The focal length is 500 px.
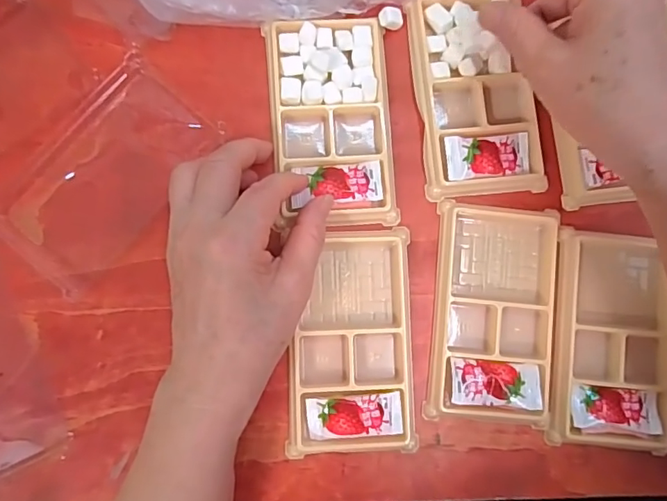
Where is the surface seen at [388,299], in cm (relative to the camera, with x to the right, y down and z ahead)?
(3.5, 3.1, 31.7)

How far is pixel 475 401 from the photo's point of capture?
30.4 centimetres

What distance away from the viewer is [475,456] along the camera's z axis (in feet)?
1.028

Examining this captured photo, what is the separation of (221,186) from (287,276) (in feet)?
0.197

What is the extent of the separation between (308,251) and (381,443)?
0.126 meters

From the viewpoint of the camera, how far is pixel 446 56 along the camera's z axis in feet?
1.072

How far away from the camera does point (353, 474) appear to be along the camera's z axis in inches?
12.08

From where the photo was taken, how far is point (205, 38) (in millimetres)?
330

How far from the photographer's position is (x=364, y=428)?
0.977 feet

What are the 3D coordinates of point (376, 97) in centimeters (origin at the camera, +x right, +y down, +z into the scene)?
(2.8, -9.9, 32.1)

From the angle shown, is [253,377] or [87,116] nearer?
[253,377]

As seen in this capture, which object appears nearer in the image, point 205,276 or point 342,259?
point 205,276

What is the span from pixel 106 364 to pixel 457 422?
0.220 metres

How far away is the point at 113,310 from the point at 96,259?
1.37 inches

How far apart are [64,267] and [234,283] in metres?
0.136

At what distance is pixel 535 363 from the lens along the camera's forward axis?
1.025ft

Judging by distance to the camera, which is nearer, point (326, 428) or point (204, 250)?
point (204, 250)

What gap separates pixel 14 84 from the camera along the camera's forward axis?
0.316 metres

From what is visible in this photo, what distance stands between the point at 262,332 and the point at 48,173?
0.599 ft

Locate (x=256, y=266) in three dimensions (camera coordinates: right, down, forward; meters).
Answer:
(-0.039, 0.008, 0.250)

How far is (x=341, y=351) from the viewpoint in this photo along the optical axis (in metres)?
0.312
